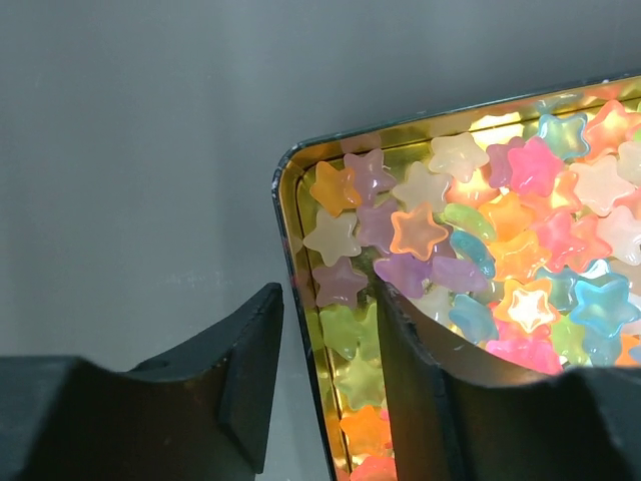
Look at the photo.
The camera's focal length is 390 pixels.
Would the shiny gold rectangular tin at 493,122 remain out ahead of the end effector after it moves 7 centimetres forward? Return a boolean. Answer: False
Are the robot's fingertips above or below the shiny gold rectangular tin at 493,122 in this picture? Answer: Below
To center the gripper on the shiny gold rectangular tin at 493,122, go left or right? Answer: right
